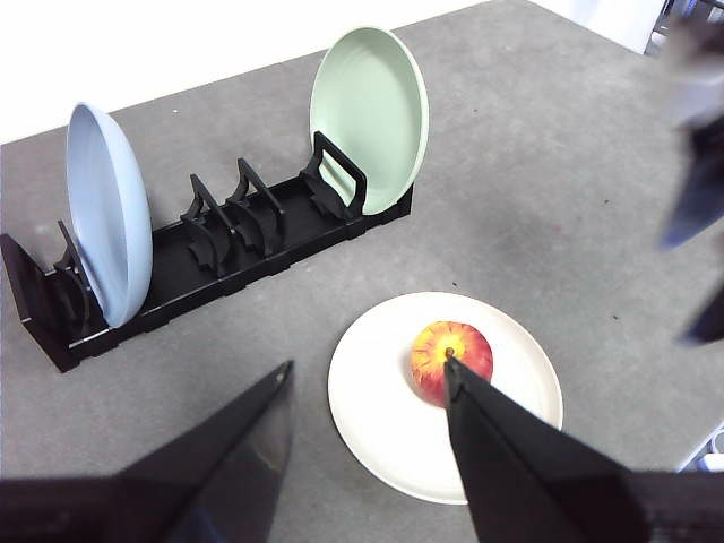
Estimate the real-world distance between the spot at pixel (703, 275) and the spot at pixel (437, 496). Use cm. 39.9
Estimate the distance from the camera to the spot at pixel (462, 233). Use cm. 60.9
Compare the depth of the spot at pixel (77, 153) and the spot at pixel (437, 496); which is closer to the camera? spot at pixel (437, 496)
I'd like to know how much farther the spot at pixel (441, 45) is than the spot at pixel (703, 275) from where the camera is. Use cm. 34.1
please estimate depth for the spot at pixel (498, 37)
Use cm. 93.8
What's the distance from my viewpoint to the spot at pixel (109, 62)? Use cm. 71.8
